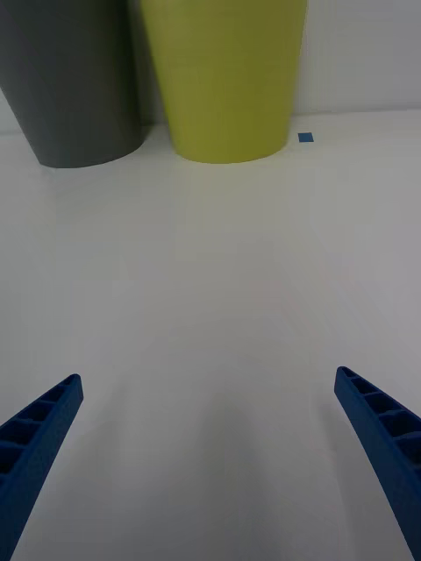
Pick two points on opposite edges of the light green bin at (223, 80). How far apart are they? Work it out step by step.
Physical size ≈ 16.3 cm
Edge pixels: (157, 81), (296, 81)
Size in the image = 296 − 157 = 139 px
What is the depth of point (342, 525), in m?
0.136
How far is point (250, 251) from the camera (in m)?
0.283
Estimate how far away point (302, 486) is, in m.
0.148
